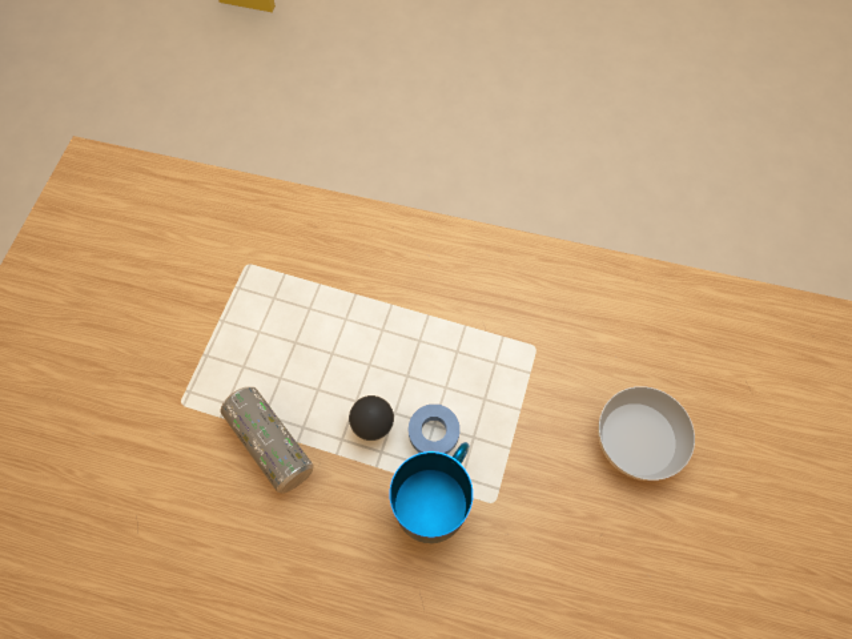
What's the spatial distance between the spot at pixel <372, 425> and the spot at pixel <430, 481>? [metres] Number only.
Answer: 0.103
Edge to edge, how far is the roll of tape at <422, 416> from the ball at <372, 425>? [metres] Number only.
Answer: 0.019
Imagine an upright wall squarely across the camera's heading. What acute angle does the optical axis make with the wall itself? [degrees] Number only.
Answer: 24
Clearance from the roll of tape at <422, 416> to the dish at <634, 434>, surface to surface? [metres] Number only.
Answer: 0.172
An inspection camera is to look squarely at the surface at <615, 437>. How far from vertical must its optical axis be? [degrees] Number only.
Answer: 0
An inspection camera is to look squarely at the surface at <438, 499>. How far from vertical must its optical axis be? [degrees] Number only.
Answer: 0
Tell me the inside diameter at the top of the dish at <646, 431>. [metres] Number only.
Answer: 0.116
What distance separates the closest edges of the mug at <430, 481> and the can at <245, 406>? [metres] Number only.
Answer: 0.105
